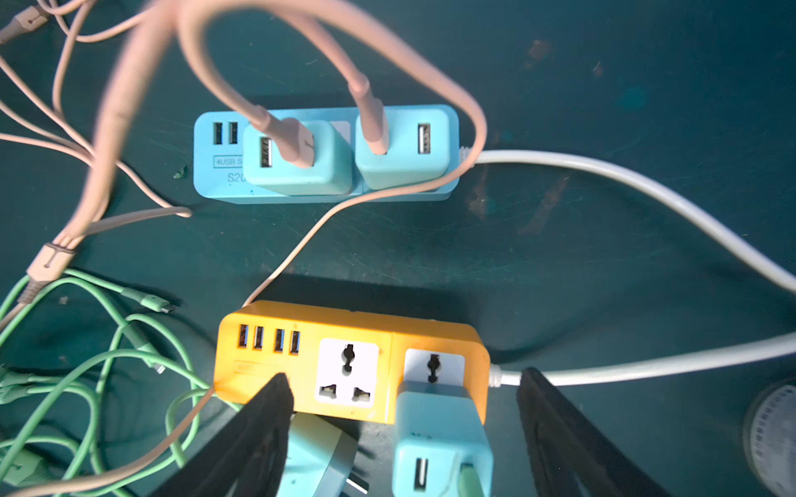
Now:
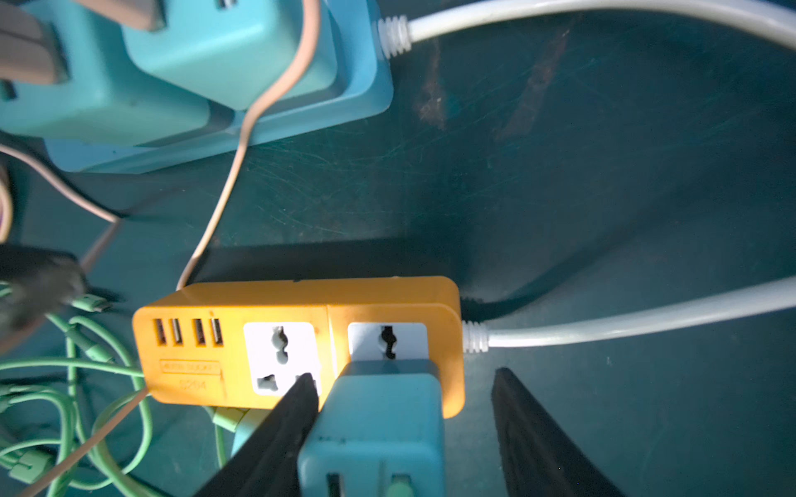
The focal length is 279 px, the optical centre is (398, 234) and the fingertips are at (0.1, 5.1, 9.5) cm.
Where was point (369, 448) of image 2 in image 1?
[448, 444]
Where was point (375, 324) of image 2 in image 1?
[427, 351]
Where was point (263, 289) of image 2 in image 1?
[331, 313]
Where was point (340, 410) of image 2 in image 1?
[415, 416]
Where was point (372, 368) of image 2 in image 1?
[420, 388]
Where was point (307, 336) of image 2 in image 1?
[372, 355]
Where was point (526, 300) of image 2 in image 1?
[526, 352]
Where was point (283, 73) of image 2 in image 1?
[426, 182]
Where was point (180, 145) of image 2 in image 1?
[304, 197]
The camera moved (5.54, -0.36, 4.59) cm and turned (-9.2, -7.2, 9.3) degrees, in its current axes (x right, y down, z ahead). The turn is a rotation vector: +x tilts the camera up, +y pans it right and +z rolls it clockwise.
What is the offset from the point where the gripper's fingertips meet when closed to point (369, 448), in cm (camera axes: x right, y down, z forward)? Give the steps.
In image 1: (448, 444)
Lens distortion: small
Without the rotation = (448, 444) rotated by (9.2, 7.2, -9.3) degrees = (507, 375)
Disparity in x = 507 - 369 = 138 px
Pixels from centre = 507 - 398 = 109 px
Depth = (focal length * move right - pixels from centre * move ahead) / disparity = (279 * 5.54 - 109 * 4.59) / 138 = (1545.66 - 500.31) / 138 = 1045.35 / 138 = 7.6 cm
Right of the camera ≈ -0.8 cm
Down from the camera ≈ 5.5 cm
From the fingertips = (right, down, depth) - fingertips = (-0.8, 5.5, 7.6) - (0.1, 5.1, 9.5) = (-0.9, 0.4, -1.9) cm
Between the fingers? yes
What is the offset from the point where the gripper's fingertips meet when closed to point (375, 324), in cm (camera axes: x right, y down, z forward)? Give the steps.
In image 1: (427, 351)
Lens distortion: small
Without the rotation = (427, 351) rotated by (9.2, 7.2, -9.3) degrees = (475, 295)
Disparity in x = 475 - 375 = 100 px
Pixels from centre = 475 - 398 = 77 px
Depth = (focal length * move right - pixels from centre * move ahead) / disparity = (279 * 5.54 - 77 * 4.59) / 100 = (1545.66 - 353.43) / 100 = 1192.23 / 100 = 11.9 cm
Right of the camera ≈ -1.0 cm
Down from the camera ≈ 3.6 cm
From the fingertips = (right, down, depth) - fingertips = (-1.0, 3.6, 11.9) - (0.1, 5.1, 9.5) = (-1.1, -1.5, 2.4) cm
Between the fingers? no
